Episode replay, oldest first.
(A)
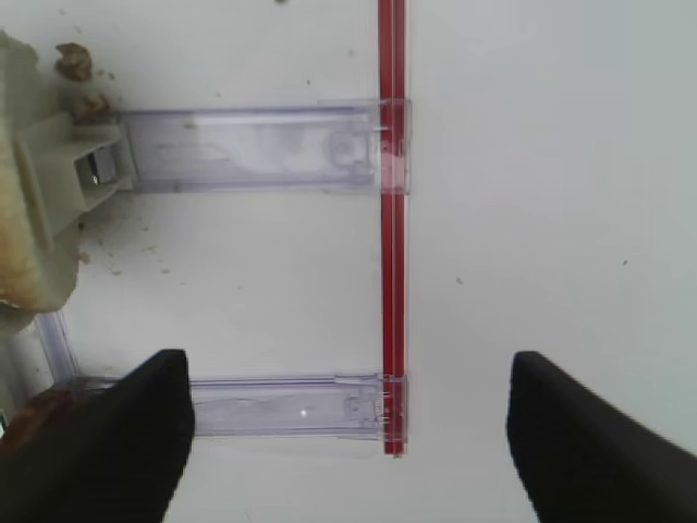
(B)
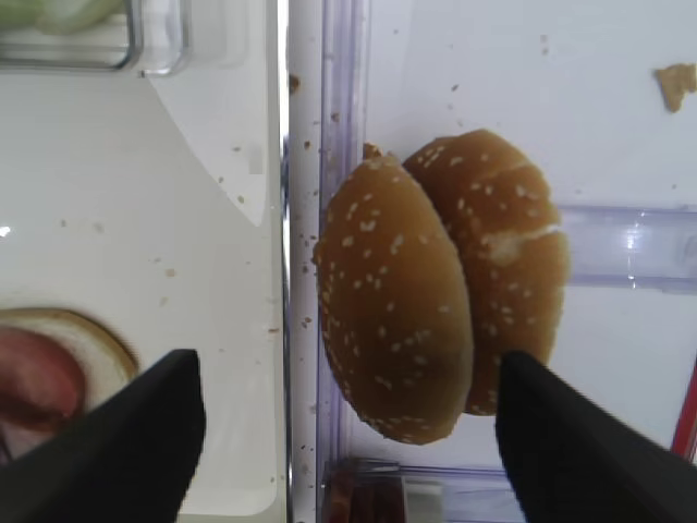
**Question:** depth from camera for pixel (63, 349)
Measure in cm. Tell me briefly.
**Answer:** 22.5 cm, roughly.

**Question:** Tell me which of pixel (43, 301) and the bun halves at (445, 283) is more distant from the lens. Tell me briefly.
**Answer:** Pixel (43, 301) is further away.

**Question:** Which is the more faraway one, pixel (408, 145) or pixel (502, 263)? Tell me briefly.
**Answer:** I'd go with pixel (408, 145).

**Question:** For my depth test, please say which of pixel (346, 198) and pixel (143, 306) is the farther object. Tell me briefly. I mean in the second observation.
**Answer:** The more distant is pixel (143, 306).

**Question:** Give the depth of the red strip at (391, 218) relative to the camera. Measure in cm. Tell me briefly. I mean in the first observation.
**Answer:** The red strip at (391, 218) sits about 23.3 cm away.

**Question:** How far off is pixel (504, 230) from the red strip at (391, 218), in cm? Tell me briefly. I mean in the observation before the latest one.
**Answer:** About 5.0 cm apart.

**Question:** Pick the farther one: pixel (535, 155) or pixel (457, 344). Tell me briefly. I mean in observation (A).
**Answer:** Pixel (457, 344), it's more distant.

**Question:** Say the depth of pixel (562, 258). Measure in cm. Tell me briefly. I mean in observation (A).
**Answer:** Roughly 23.9 cm.

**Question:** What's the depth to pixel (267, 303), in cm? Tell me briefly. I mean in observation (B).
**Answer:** Its depth is about 23.3 cm.

